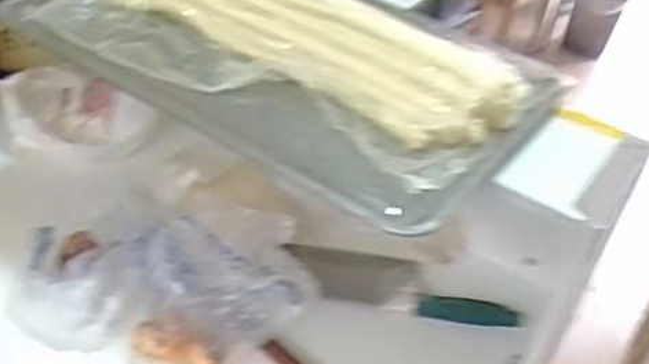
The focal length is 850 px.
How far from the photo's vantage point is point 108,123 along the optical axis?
47.63 inches

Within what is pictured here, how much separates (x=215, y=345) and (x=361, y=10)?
40.8 cm

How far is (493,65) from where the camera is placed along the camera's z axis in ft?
3.023

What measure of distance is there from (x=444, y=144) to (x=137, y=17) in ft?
1.264

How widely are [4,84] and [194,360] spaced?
490 millimetres

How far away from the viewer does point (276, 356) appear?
3.012ft

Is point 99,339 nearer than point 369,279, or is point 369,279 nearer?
point 99,339

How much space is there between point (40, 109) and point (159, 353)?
43.5 cm

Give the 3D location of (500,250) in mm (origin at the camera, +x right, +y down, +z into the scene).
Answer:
(227, 89, 1108)

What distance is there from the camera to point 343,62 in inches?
36.69

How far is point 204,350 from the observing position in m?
0.908

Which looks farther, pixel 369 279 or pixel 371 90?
pixel 369 279

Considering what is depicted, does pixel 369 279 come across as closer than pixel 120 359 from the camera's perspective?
No

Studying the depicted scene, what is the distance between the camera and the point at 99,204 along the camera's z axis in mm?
1041

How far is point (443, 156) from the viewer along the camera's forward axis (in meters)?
0.870

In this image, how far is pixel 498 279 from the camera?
1.118m

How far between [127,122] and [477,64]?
1.720ft

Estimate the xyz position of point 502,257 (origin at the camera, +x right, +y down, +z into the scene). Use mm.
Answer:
(230, 98, 1111)

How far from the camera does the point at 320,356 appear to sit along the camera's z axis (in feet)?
2.941

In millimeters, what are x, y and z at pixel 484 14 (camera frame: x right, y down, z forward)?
(417, -435, 2309)

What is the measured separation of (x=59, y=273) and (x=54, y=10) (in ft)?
1.005
